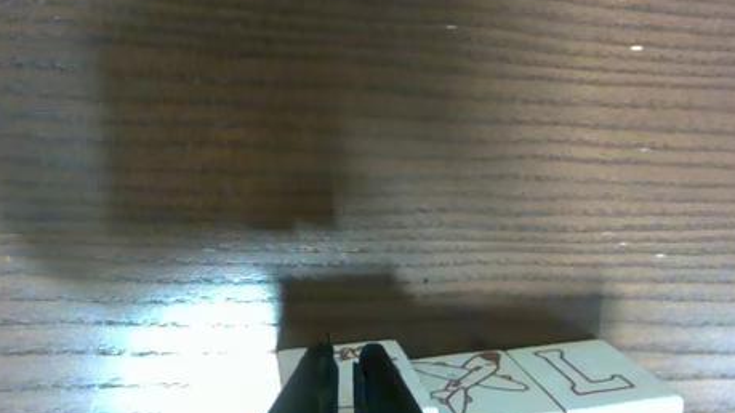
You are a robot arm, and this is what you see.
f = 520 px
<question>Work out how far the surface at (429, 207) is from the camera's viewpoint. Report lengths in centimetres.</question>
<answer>13 cm</answer>
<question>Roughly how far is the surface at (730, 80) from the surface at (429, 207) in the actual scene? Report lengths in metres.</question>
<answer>0.09 m</answer>
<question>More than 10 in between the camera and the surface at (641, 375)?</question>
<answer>no</answer>
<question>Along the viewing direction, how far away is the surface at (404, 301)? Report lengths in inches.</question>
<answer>5 in</answer>
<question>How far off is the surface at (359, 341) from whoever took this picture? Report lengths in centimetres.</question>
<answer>13 cm</answer>
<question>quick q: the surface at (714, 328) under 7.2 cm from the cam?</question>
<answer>no</answer>
